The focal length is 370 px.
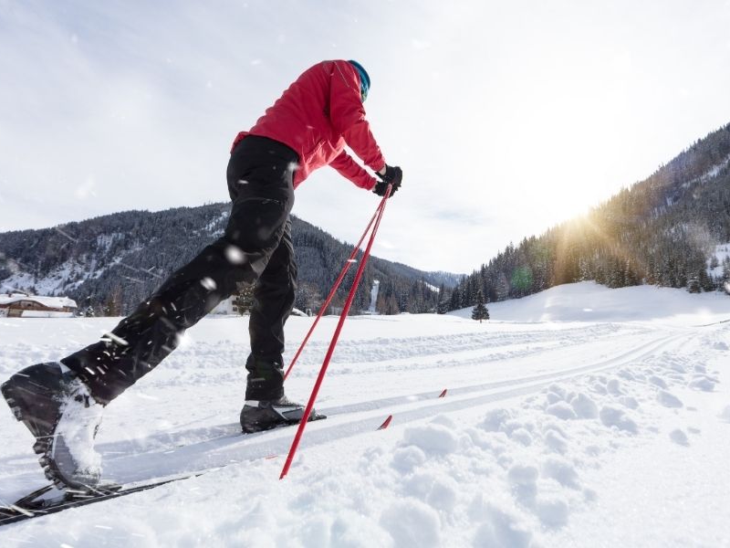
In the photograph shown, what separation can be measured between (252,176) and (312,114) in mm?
536

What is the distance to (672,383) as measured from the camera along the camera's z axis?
273cm

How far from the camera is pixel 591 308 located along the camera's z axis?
47.2m

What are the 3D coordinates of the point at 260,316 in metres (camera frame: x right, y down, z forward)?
(-0.59, 0.24, 2.19)

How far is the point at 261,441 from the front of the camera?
1689 mm

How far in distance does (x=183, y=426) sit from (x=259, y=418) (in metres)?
0.39

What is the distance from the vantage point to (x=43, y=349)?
4617 mm

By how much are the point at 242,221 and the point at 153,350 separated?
0.62m

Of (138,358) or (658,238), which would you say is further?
(658,238)

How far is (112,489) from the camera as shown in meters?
1.23

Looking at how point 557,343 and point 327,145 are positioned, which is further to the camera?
point 557,343

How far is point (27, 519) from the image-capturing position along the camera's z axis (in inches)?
42.0

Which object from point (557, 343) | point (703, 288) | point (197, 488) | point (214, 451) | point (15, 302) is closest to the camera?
point (197, 488)

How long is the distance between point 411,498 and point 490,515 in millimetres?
222

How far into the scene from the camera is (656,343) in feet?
22.3

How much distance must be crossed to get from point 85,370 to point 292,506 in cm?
82

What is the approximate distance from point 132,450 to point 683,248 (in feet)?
284

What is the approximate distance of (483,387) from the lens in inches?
111

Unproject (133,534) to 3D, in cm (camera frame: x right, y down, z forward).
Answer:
(-53, 61, 91)

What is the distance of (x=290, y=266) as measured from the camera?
226 cm

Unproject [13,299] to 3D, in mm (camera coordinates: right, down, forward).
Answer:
(-54125, 3868, 62527)

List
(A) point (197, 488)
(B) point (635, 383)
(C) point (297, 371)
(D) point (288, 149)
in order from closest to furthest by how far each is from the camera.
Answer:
1. (A) point (197, 488)
2. (D) point (288, 149)
3. (B) point (635, 383)
4. (C) point (297, 371)

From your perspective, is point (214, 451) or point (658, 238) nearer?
point (214, 451)
